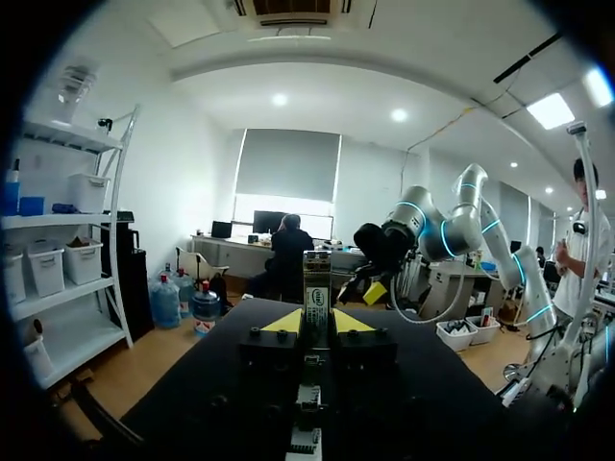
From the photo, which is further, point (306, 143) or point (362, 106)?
point (306, 143)

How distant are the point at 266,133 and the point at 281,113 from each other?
0.690 meters

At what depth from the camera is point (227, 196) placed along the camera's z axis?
10.362 feet

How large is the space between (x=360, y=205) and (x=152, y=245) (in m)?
2.921

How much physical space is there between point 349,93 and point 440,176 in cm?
199.9

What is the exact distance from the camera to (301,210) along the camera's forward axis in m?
3.106

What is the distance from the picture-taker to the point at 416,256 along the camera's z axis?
2.273m

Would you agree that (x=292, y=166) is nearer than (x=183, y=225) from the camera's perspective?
No

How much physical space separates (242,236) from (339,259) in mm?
1516

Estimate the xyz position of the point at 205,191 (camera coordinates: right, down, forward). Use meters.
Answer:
(-1.725, -0.667, 2.731)

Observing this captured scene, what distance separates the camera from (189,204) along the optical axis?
2393 millimetres

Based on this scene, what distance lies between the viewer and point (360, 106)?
204.5 cm

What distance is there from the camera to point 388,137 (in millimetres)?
2754

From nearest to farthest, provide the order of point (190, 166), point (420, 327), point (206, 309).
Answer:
point (420, 327) < point (206, 309) < point (190, 166)

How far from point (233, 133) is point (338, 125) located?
74.14 inches

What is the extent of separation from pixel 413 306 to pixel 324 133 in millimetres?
2816

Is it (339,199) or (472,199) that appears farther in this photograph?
(339,199)

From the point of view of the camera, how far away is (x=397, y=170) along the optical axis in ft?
9.916

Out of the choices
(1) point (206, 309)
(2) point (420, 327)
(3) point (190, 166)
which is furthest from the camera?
(3) point (190, 166)

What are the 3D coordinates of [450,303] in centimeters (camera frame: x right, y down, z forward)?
(134.6, 69.0, 164.0)

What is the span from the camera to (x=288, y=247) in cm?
205.5

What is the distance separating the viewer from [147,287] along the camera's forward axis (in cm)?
121.5

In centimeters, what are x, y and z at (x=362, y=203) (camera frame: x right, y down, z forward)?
(70.9, -49.2, 306.1)
